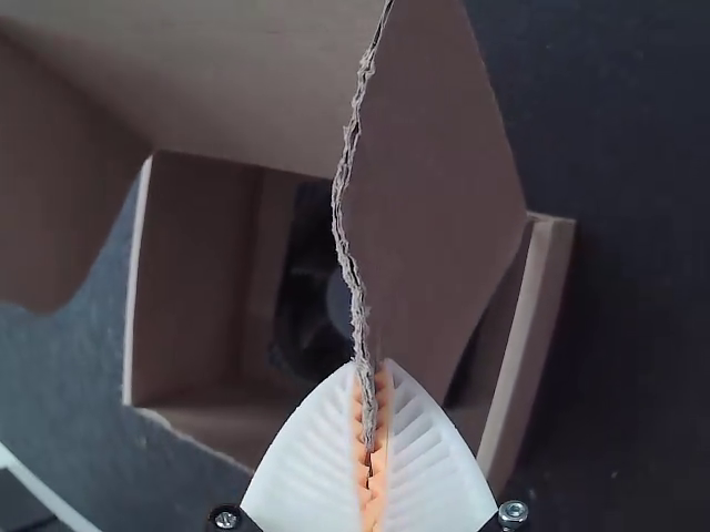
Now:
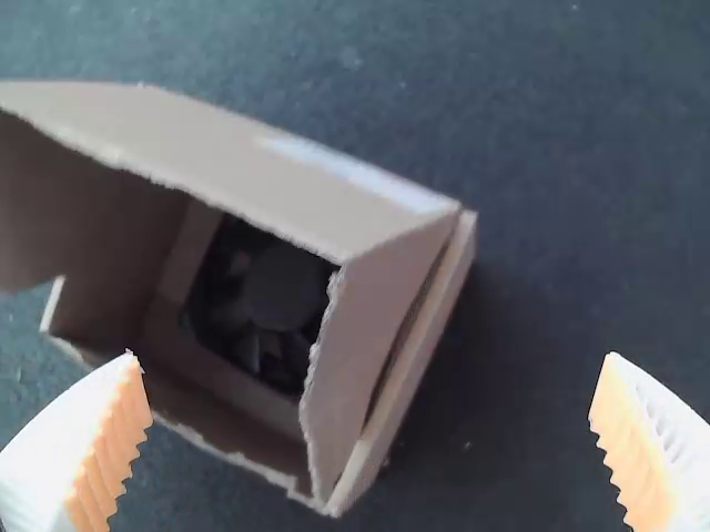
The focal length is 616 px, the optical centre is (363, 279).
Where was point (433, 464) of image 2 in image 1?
[576, 504]
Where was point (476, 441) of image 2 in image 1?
[618, 477]
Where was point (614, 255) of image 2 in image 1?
out of view
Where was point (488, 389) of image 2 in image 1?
[628, 424]
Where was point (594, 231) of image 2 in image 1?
out of view
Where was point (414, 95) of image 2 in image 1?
[499, 87]
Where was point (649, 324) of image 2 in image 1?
out of view
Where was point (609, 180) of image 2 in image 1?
out of view
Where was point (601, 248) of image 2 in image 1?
out of view
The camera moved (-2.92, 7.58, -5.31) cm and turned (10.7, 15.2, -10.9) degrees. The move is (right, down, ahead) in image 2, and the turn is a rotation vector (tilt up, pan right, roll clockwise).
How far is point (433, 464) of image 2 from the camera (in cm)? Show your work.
Same point in image 1: (576, 504)
Lens distortion: too large to triangulate
Depth by eye ≈ 31.3 cm
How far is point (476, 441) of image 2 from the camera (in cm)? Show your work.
Same point in image 1: (618, 477)
Lens distortion: too large to triangulate
Depth by eye ≈ 31.1 cm
